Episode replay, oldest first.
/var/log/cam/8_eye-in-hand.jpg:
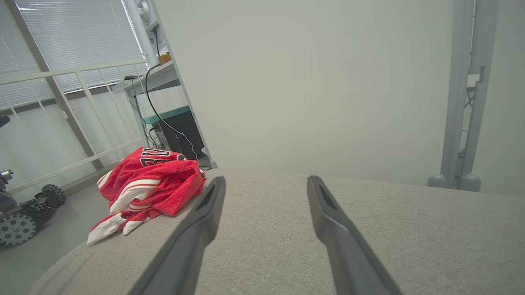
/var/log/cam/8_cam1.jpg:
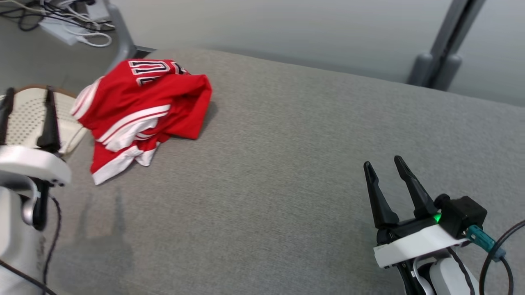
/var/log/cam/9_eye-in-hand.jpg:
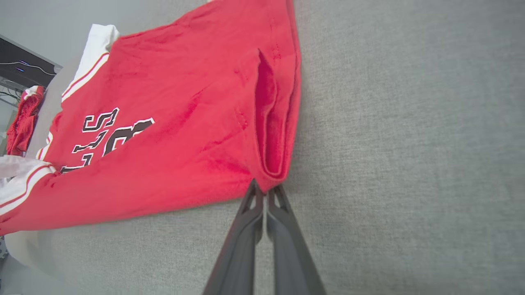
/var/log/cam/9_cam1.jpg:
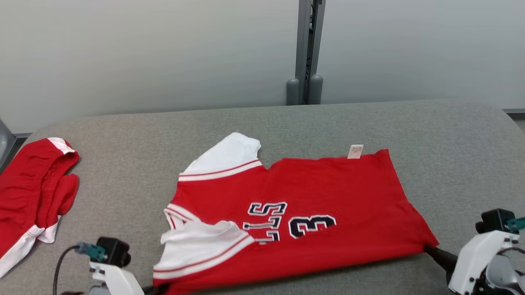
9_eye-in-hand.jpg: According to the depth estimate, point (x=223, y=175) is 0.152 m from the camera.
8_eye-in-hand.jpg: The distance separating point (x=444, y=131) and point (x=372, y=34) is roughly 0.288 m.
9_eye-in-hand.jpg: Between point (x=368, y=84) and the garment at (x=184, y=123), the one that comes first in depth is point (x=368, y=84).
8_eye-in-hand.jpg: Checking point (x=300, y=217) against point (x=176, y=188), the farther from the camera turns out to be point (x=176, y=188).
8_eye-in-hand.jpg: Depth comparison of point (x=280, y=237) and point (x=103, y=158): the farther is point (x=103, y=158).
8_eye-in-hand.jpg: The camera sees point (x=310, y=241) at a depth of 0.244 m.
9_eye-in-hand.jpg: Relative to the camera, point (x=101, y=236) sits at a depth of 0.215 m.
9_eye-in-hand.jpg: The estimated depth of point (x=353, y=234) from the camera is 0.113 m.
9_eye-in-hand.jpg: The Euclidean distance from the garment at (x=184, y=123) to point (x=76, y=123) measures 0.197 m.
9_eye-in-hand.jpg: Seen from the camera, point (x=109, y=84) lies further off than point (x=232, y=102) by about 0.087 m.
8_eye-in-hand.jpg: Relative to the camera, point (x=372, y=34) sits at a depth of 0.465 m.
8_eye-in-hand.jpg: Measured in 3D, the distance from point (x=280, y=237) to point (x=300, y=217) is 0.046 m.
